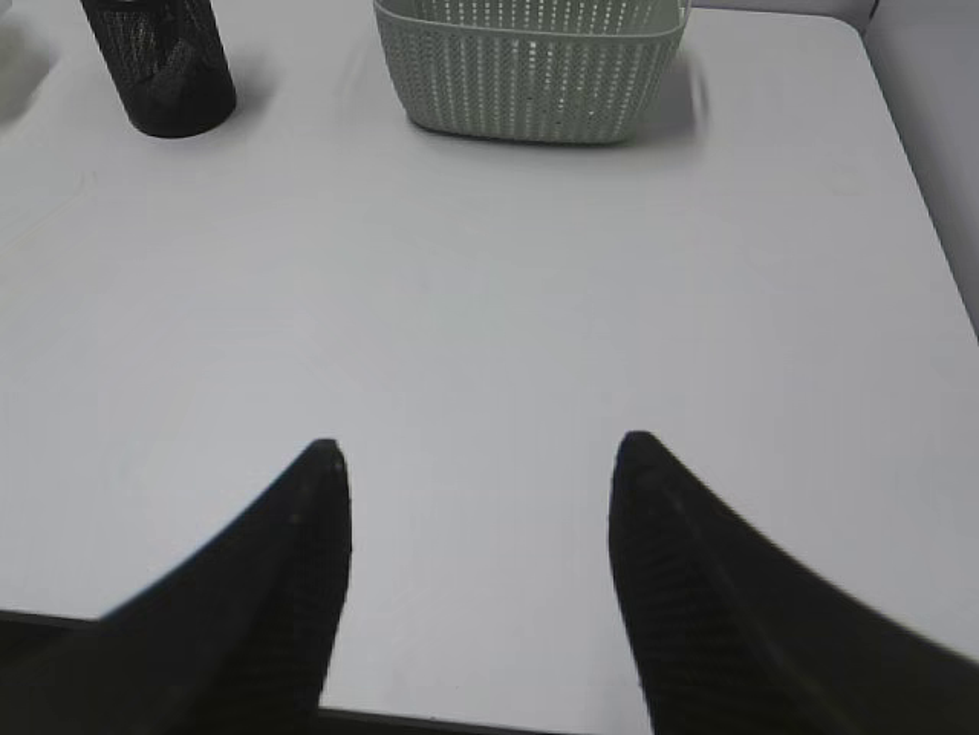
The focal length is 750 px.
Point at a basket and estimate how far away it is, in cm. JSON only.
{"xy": [517, 69], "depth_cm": 48.4}
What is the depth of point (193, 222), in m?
0.481
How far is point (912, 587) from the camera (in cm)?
34.5
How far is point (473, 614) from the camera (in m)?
0.334
